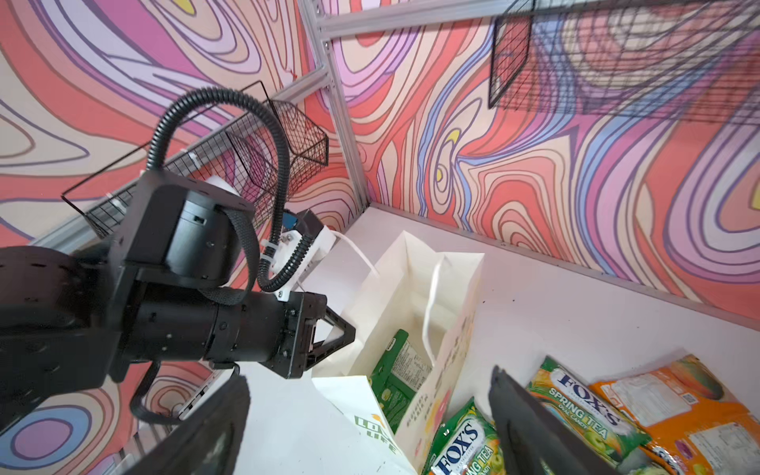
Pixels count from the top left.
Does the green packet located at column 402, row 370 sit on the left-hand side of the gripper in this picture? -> no
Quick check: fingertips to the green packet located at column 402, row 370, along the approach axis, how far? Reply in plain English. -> Depth-wise, along the approach, the green packet located at column 402, row 370 lies in front of the fingers by 231 mm.
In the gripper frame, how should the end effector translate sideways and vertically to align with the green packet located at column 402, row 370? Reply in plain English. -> To line the gripper up with the green packet located at column 402, row 370 in its own frame, it should move 65 mm right and 286 mm down.
